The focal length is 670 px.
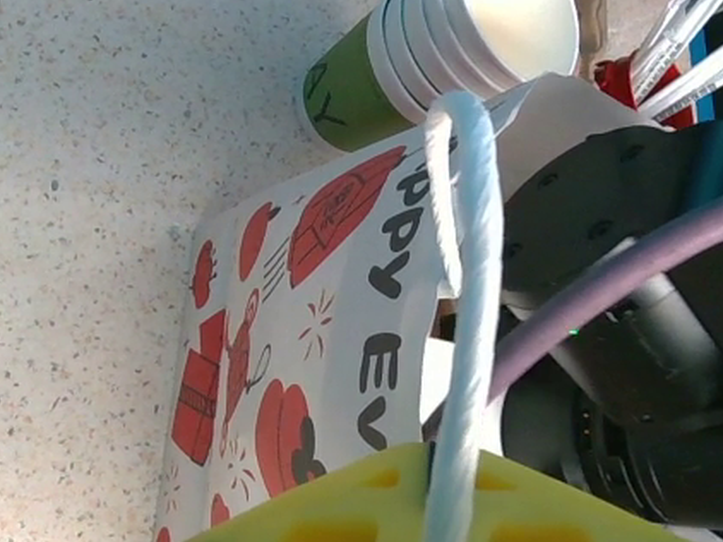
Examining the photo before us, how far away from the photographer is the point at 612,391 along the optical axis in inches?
6.19

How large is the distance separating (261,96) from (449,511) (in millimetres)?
389

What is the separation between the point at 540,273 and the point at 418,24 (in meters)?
0.211

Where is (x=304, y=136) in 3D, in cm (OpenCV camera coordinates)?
(-3.7, -8.9, 44.1)

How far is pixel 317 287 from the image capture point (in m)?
0.198

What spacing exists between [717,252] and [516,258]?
1.92 inches

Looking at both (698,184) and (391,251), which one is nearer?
(698,184)

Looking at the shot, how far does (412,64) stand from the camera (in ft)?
1.098

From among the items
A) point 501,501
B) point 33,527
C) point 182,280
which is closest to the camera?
point 501,501

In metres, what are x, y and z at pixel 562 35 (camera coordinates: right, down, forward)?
(0.107, -0.126, 0.341)

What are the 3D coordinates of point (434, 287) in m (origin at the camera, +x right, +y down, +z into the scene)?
(0.016, 0.004, 0.147)

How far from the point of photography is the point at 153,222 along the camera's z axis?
1.231 ft

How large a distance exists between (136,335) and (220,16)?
201 millimetres

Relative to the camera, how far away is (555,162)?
17.7 cm

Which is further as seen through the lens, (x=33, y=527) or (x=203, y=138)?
(x=203, y=138)

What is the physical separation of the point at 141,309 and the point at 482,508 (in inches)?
12.64

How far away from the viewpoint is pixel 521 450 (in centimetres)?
22.6

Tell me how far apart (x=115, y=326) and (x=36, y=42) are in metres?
0.151

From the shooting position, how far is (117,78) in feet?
1.226

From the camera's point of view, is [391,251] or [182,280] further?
[182,280]

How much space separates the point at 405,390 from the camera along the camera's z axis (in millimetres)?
147

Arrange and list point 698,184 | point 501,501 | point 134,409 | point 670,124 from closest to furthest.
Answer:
point 501,501 < point 698,184 < point 134,409 < point 670,124

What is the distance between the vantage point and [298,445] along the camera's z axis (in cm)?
18.6
